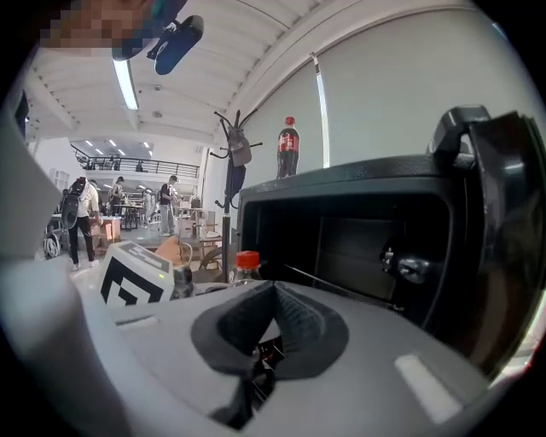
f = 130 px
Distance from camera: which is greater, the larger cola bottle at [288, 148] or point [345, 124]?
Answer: Point [345, 124].
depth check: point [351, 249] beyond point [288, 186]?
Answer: Yes.
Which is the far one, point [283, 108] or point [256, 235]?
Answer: Point [283, 108].
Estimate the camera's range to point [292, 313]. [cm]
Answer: Around 7.9 cm.
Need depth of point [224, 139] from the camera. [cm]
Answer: Around 223.6 cm.
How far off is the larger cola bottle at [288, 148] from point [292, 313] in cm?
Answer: Around 34.4 cm.
